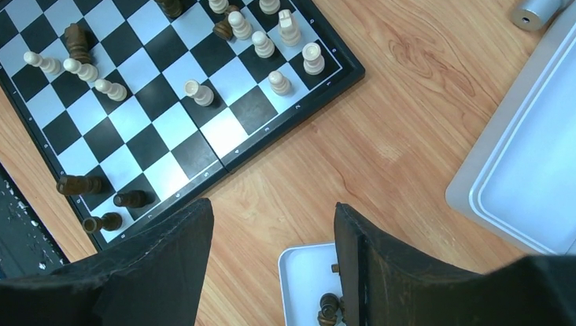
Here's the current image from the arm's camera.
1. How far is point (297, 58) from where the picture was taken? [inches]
It's roughly 11.2 inches from the lens.
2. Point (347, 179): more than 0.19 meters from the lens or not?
yep
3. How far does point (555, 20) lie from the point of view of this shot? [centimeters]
Estimated at 26.6 centimeters.
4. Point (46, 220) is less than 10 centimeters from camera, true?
nope
